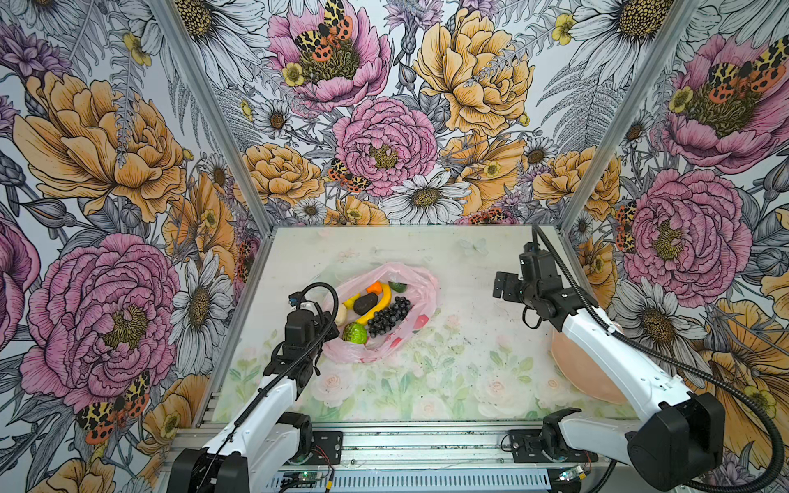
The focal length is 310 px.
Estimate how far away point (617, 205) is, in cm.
97.9
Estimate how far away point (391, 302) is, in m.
1.018
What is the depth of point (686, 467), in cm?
41.2
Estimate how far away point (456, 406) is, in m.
0.818
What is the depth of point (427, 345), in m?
0.926
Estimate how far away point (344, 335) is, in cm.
89.5
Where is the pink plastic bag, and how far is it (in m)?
(425, 295), 0.957 m
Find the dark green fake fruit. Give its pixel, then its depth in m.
(400, 287), 1.011 m
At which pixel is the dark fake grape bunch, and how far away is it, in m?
(382, 321), 0.930 m
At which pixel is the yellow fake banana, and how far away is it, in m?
(387, 292), 1.018 m
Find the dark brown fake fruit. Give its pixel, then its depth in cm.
(364, 303), 96.5 cm
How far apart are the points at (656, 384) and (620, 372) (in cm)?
4.3
